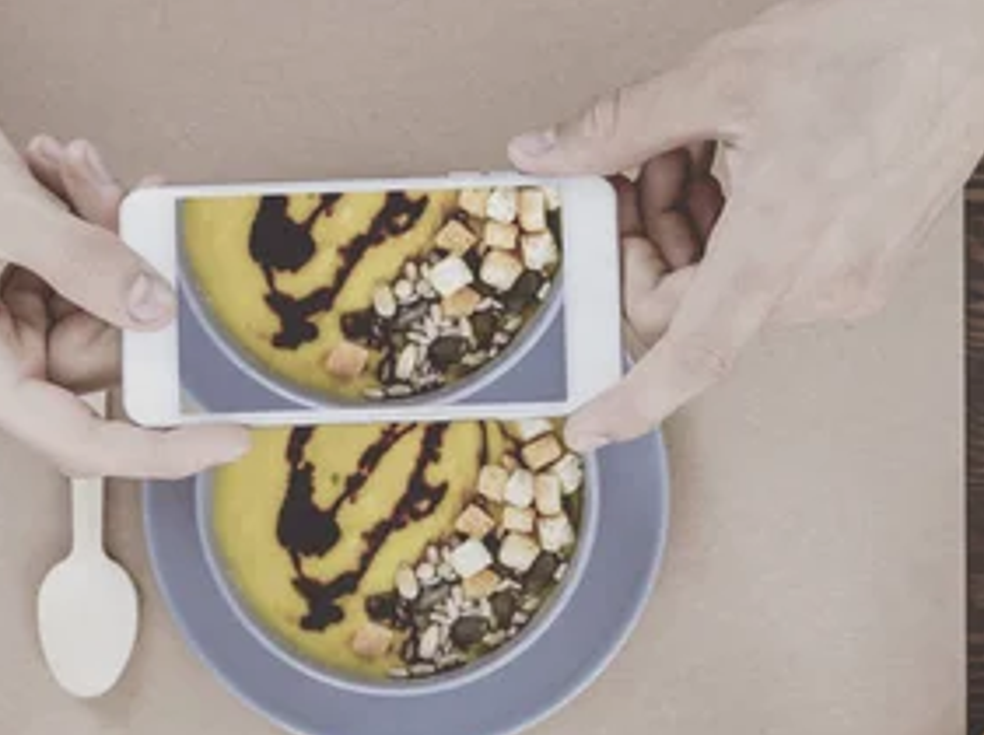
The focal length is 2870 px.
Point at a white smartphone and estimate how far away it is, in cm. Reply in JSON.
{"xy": [376, 299], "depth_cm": 84.1}
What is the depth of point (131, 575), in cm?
91.4
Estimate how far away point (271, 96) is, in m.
0.919
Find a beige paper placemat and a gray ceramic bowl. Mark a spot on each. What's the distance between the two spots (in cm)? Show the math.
Beige paper placemat: at (330, 89), depth: about 92.0 cm
Gray ceramic bowl: at (411, 684), depth: about 88.1 cm
Gap across the image: about 19.1 cm
Depth gap = 92.0 - 88.1 = 3.9 cm
Distance = sqrt(gap across the image^2 + depth gap^2) = sqrt(19.1^2 + 3.9^2) = 19.5 cm
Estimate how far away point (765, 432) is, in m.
0.914
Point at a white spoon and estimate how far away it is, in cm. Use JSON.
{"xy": [89, 600], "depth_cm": 90.5}
